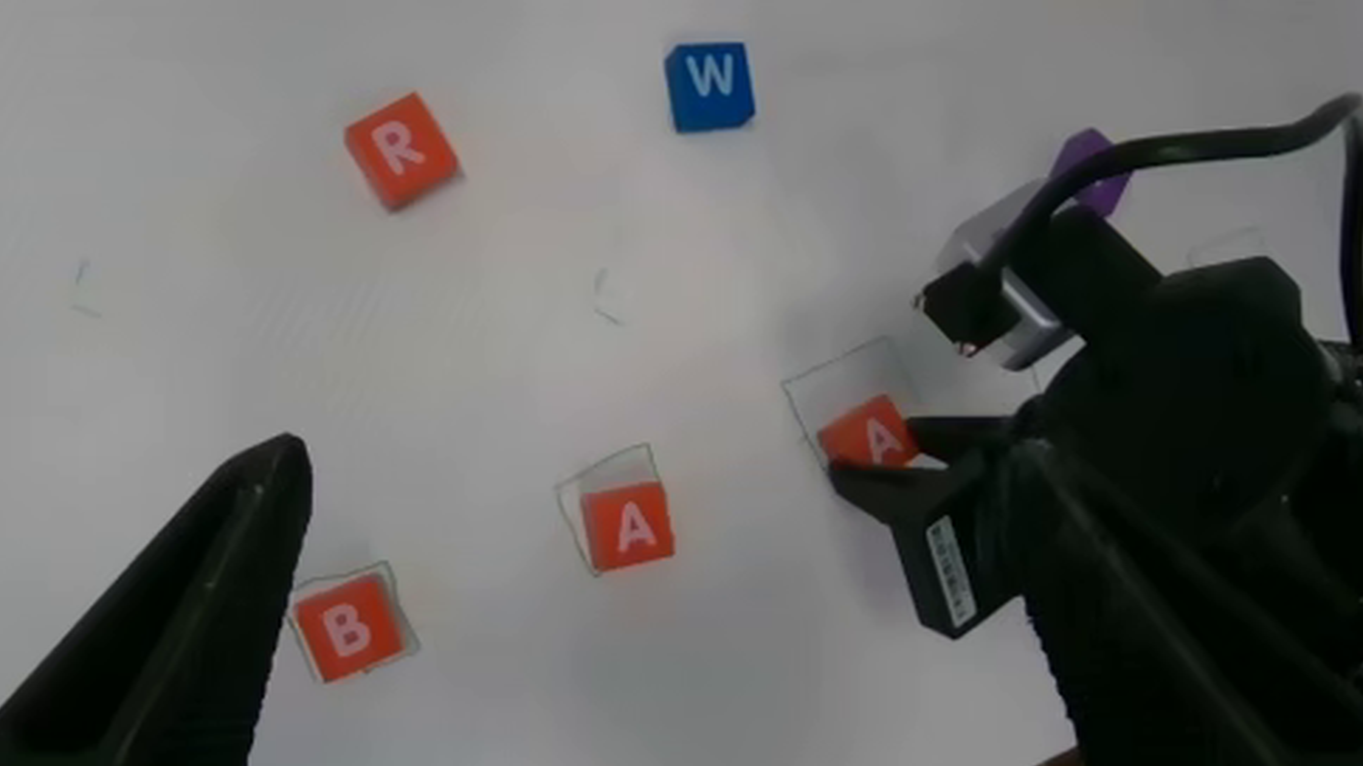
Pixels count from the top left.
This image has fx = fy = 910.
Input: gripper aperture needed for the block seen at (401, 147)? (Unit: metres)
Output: 0.031 metres or so.
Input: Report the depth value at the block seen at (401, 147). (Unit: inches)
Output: 12.7 inches or so.
